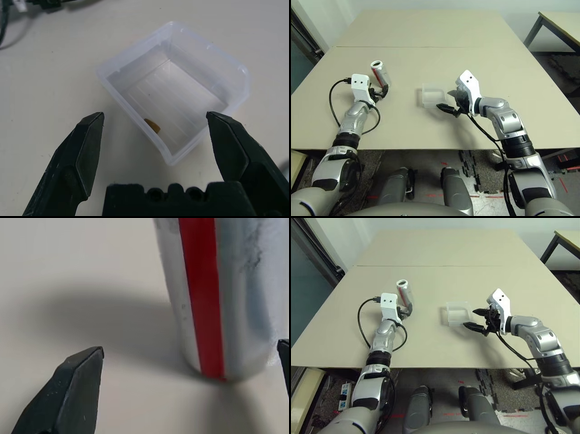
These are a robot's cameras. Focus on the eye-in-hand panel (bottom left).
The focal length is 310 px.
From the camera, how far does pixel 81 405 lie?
9.8cm

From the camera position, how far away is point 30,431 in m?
0.077

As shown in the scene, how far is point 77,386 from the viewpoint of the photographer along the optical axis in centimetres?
9.5

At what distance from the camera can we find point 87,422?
102mm

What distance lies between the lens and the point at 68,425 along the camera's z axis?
0.280 feet
